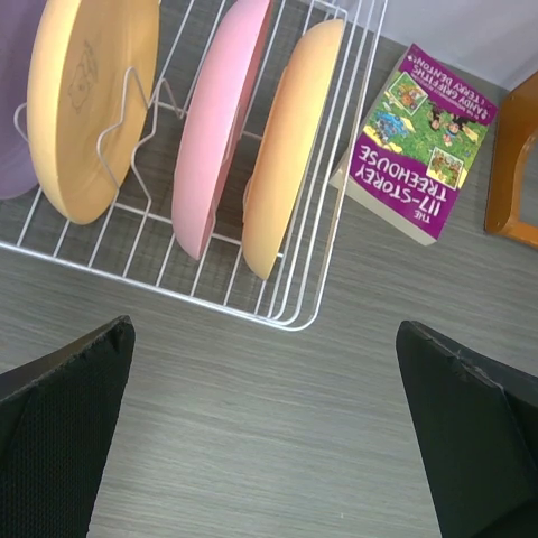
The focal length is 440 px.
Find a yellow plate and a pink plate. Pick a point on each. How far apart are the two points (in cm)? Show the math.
Yellow plate: pixel (296, 111), depth ≈ 25.2 cm
Pink plate: pixel (226, 79), depth ≈ 24.0 cm
Offset across the image ≈ 4.1 cm
Depth offset = 25.2 − 24.0 = 1.2 cm
Total distance = √(offset across the image² + depth offset²) = √(4.1² + 1.2²) = 4.3 cm
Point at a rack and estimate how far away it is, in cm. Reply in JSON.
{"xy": [129, 247], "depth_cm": 40.2}
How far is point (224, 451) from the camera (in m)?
0.389
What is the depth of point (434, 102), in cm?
48.8
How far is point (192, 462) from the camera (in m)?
0.380
